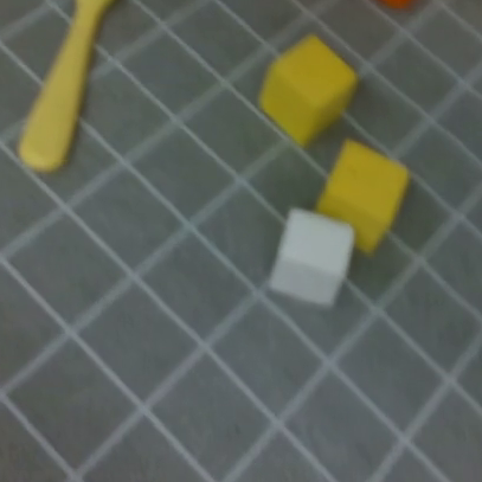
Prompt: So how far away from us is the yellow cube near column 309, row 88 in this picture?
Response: Approximately 38.1 cm

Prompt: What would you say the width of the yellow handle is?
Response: Approximately 2.1 cm

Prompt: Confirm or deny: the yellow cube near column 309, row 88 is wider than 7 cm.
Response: No

